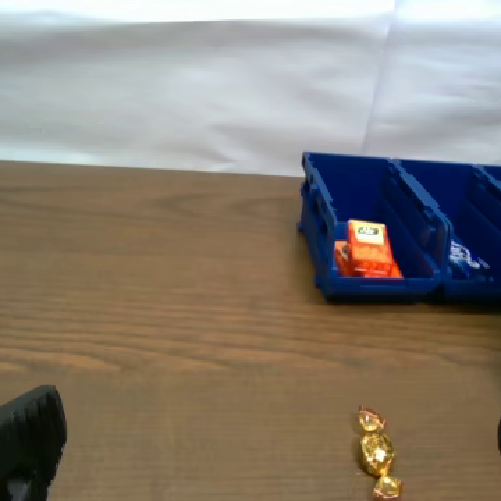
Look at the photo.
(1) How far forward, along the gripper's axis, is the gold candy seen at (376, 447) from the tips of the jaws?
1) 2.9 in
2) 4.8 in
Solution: 2)
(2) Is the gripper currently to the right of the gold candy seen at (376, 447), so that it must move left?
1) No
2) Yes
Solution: 1)
